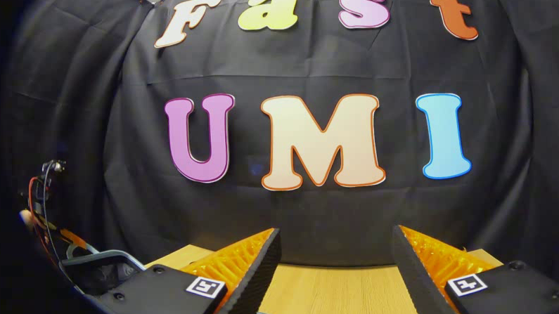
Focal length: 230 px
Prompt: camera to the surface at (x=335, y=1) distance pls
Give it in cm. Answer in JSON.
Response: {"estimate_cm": 65.0}

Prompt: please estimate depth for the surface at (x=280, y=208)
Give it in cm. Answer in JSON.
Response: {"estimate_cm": 67.7}

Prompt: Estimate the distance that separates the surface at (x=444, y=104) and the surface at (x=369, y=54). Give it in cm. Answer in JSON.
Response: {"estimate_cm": 31.8}

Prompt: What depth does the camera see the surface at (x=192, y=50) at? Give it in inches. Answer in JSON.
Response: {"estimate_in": 29.4}

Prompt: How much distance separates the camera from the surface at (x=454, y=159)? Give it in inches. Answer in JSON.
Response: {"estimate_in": 22.0}

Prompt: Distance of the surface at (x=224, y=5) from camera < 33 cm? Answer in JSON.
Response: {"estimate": false}

